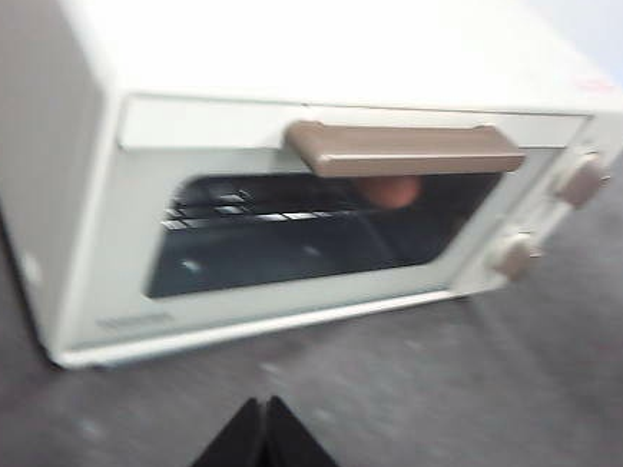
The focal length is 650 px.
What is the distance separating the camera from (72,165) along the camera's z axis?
27.1 centimetres

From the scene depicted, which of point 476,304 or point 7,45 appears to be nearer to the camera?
point 7,45

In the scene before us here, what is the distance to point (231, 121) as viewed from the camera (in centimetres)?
27.0

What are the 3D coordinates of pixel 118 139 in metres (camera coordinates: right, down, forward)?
(-0.075, -0.036, 0.249)

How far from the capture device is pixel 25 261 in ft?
1.18

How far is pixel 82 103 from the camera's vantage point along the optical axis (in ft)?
0.83

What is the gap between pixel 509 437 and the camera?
473 millimetres

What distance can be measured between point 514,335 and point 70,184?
412 millimetres

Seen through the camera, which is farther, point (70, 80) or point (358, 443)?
point (358, 443)

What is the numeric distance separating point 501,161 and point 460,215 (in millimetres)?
113

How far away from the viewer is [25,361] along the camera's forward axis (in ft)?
1.18

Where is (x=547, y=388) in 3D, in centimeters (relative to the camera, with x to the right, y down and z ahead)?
(18.7, 12.4, 53.0)

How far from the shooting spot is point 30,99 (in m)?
0.32

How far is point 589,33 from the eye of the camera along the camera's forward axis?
108.7 cm

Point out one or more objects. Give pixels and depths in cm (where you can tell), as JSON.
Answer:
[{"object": "beige handle", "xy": [406, 148], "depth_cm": 30.6}, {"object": "egg", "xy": [387, 194]}]

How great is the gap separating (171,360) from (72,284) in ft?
0.40

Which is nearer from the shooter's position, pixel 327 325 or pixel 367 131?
pixel 367 131

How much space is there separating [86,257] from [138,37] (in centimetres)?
9.9
